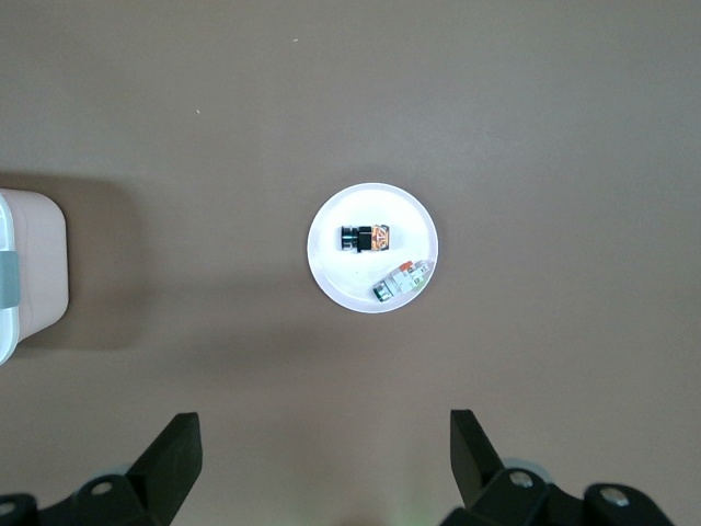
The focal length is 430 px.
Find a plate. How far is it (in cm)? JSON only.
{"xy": [346, 274], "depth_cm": 61.9}
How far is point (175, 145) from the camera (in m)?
0.60
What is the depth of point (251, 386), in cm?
64.6
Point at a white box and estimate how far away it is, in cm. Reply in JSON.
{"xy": [33, 221], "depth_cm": 52.7}
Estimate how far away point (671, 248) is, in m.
0.61
